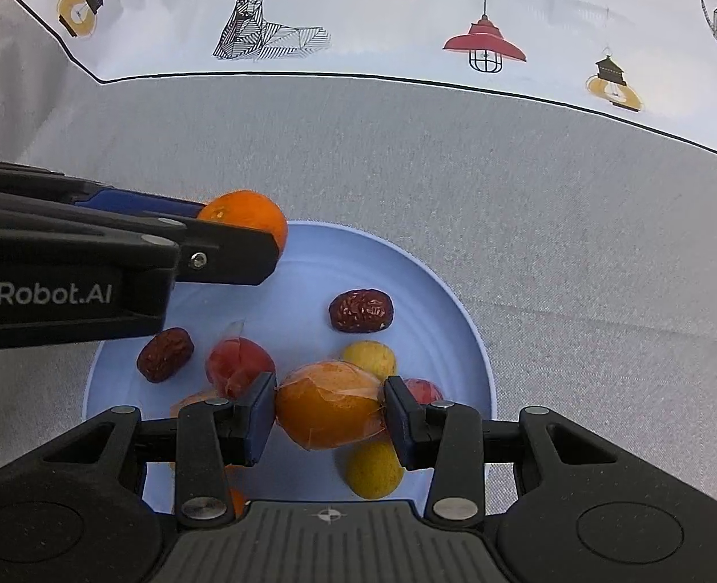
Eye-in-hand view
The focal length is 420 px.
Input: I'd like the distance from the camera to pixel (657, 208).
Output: About 26.5 centimeters.
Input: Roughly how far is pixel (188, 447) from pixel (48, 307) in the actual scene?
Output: About 3.7 centimeters.
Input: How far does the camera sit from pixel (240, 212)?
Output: About 14.5 centimeters.
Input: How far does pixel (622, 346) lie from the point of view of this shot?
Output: About 21.3 centimeters.
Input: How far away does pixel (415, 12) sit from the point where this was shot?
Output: About 35.9 centimeters.
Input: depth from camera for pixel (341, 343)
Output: About 21.8 centimeters.
